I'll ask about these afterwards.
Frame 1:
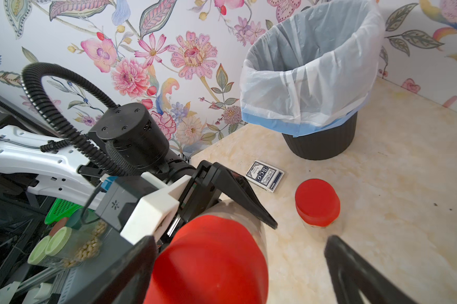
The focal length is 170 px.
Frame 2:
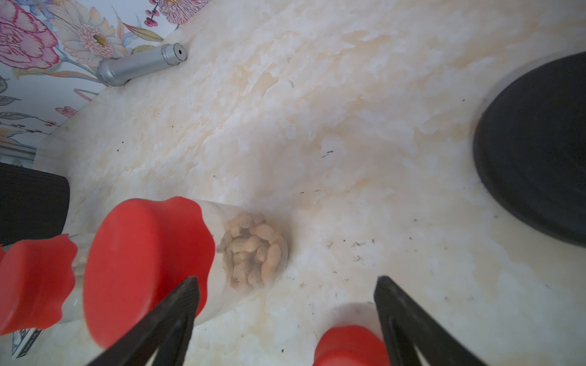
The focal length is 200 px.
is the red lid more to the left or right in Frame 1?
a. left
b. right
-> b. right
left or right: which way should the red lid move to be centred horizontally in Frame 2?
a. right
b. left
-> a. right
